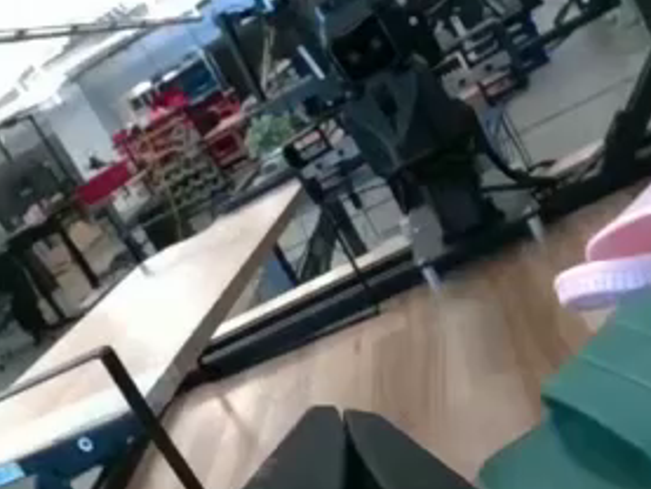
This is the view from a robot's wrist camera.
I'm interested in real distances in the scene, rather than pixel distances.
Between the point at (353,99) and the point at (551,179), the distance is 0.24 meters.
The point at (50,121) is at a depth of 4.55 meters.
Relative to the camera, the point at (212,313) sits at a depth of 0.47 meters.
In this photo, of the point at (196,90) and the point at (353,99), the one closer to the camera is the point at (353,99).
